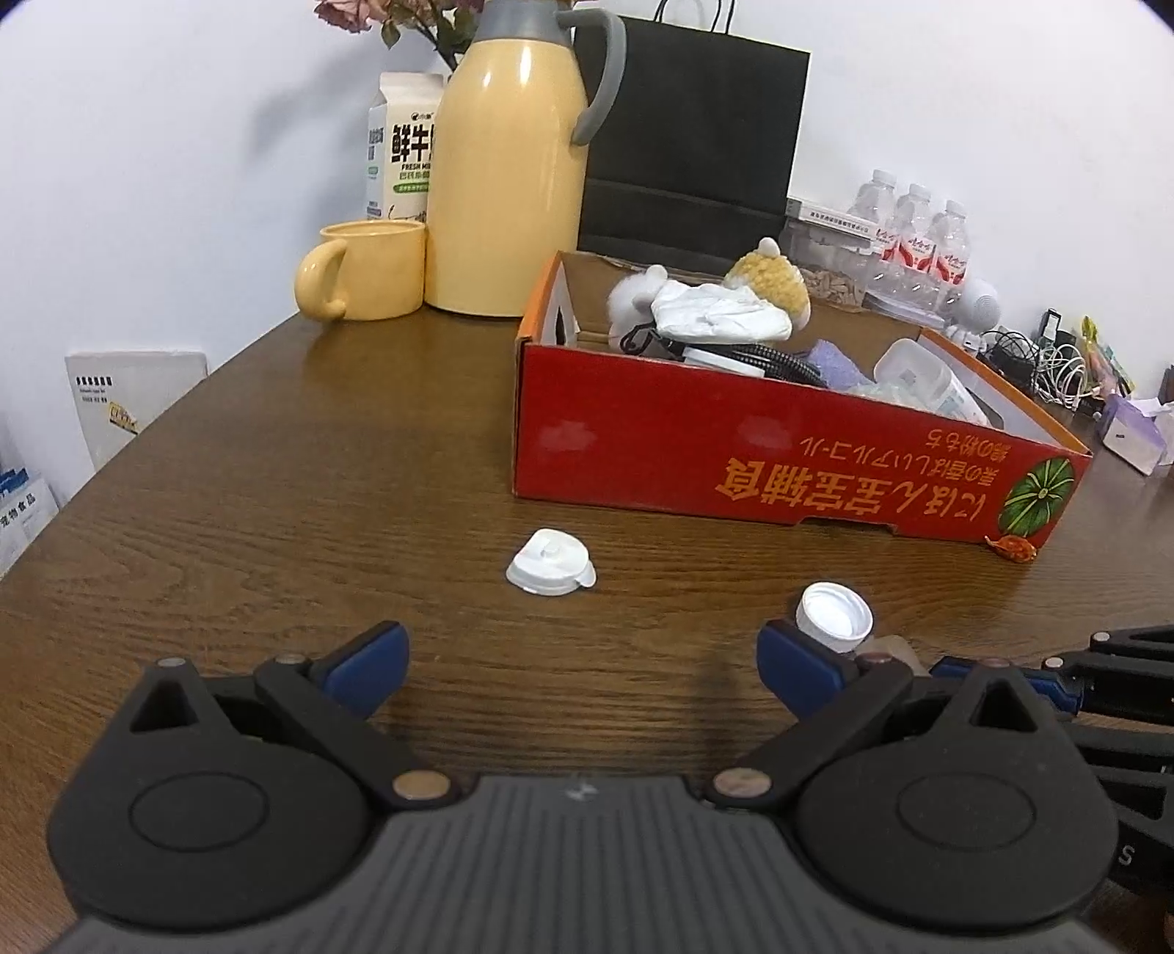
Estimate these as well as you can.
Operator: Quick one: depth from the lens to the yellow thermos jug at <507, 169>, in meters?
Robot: 0.381 m
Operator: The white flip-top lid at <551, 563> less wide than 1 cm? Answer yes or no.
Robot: no
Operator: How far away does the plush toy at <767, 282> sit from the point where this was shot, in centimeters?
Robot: 31.9 cm
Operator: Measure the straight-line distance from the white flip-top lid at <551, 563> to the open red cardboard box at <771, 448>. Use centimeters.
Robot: 10.1 cm
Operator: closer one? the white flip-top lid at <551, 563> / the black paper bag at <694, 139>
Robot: the white flip-top lid
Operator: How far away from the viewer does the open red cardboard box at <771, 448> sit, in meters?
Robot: 0.216 m
